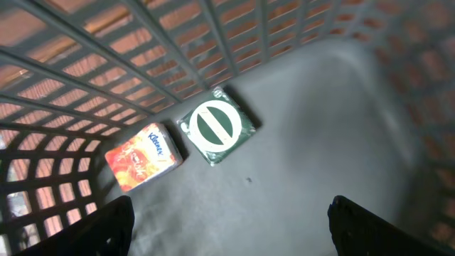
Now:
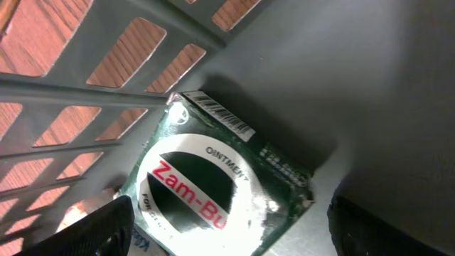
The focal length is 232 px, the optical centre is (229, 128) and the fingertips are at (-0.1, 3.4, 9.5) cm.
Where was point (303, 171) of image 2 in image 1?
[253, 124]
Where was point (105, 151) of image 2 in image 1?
[174, 103]
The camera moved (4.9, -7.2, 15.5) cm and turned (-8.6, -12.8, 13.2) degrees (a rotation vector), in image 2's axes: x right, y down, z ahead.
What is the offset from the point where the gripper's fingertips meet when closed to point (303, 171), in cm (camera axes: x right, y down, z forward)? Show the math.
Match in image 1: (253, 124)
Lens distortion: small
Corrected for the turn = (253, 124) rotated by (8.6, 12.8, -13.2) degrees = (302, 76)
Disparity in y = 76 - 171 = -95 px
Pixels from centre = 76 - 128 = -52 px
Depth = (focal length × move down - pixels from centre × move ahead) / disparity = (232 × (-7.2) - (-52) × 15.5) / (-95) = (-1670.4 - (-806)) / (-95) = -864.4 / (-95) = 9.1 cm
Right of the camera = (x - centre x) × depth / focal length = (303 - 229) × 9.1 / 232 = 2.9 cm
Down from the camera = (y - centre y) × depth / focal length = (171 - 128) × 9.1 / 232 = 1.7 cm
Offset = (right, down, depth) - fingertips = (2.9, 1.7, 9.1) - (-0.1, 3.4, 9.5) = (3.0, -1.7, -0.4) cm
Between the fingers? maybe
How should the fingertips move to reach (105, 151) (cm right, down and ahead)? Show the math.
Match in image 1: (174, 103)
Lens distortion: small
Corrected for the turn = (174, 103) rotated by (8.6, 12.8, -13.2) degrees = (218, 76)
Disparity in x = 218 - 105 = 113 px
Pixels from centre = 218 - 229 = -11 px
Depth = (focal length × move right - pixels from centre × move ahead) / disparity = (232 × 4.9 - (-11) × 15.5) / 113 = (1136.8 - (-170.5)) / 113 = 1307.3 / 113 = 11.6 cm
Right of the camera = (x - centre x) × depth / focal length = (105 - 229) × 11.6 / 232 = -6.2 cm
Down from the camera = (y - centre y) × depth / focal length = (151 - 128) × 11.6 / 232 = 1.2 cm
Offset = (right, down, depth) - fingertips = (-6.2, 1.2, 11.6) - (-0.1, 3.4, 9.5) = (-6.1, -2.2, 2.1) cm
Between the fingers? no
